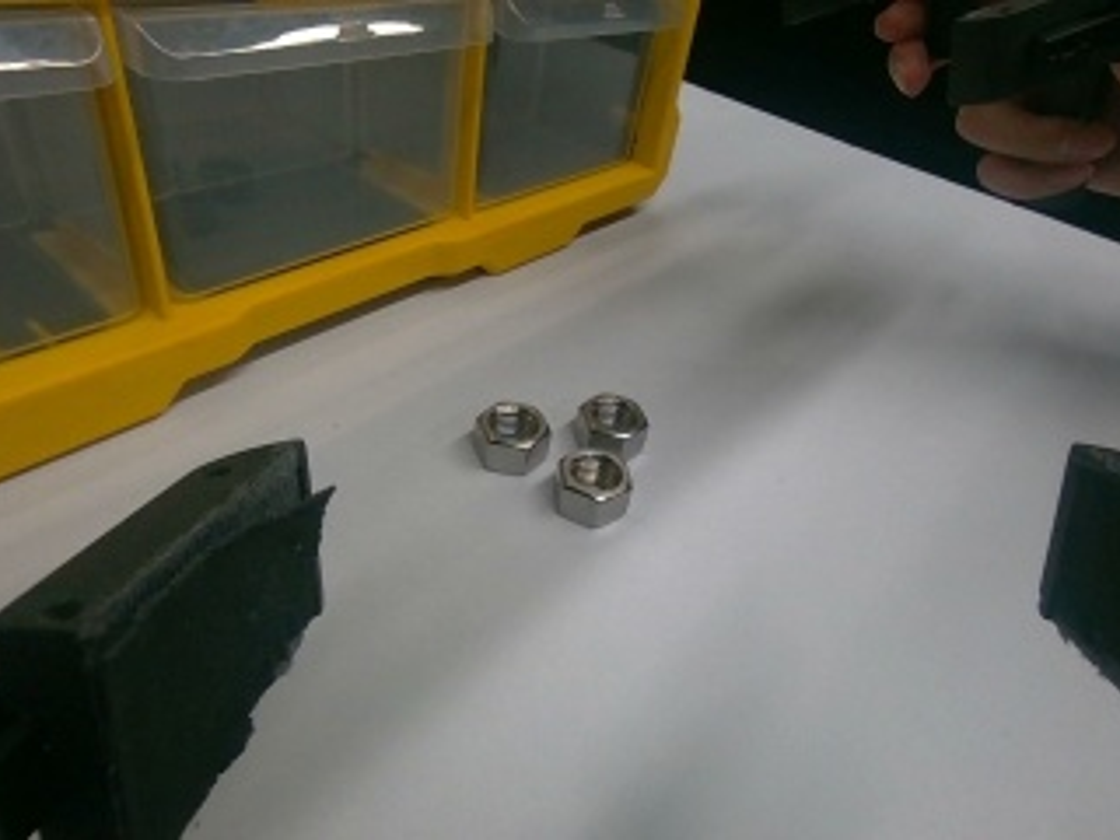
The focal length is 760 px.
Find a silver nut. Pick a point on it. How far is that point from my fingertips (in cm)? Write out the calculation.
Where the fingertips would meet: pixel (677, 470), depth: about 11.4 cm
Silver nut: pixel (610, 414), depth: about 24.9 cm
Ahead = object depth - fingertip depth = 24.9 - 11.4 = 13.5 cm
Right of the fingertips: about -1.0 cm
Down from the fingertips: about -0.9 cm
Distance = sqrt(ahead^2 + right^2 + down^2) = sqrt(13.5^2 + (-1.0)^2 + (-0.9)^2) = 13.6 cm
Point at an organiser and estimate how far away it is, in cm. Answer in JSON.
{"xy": [1, 271], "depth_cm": 18.3}
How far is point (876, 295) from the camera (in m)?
0.378
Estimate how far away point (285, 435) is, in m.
0.227
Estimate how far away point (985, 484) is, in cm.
27.6
